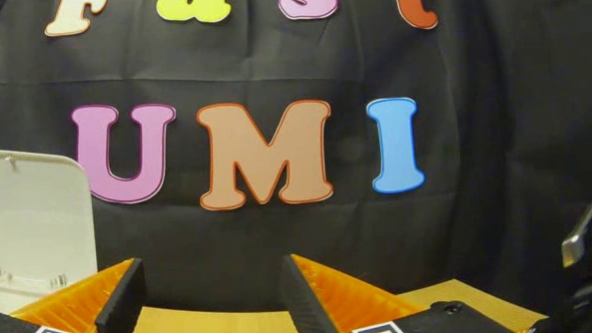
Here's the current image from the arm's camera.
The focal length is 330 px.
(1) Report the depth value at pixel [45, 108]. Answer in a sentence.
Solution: The depth is 703 mm.
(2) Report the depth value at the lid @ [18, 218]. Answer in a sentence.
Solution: The depth is 257 mm.
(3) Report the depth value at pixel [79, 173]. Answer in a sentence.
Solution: The depth is 283 mm.
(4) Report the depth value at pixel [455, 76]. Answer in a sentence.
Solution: The depth is 833 mm.
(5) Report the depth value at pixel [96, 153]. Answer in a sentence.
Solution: The depth is 738 mm.
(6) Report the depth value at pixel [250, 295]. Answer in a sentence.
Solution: The depth is 823 mm.
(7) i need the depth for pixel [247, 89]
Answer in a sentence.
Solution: It's roughly 787 mm from the lens.
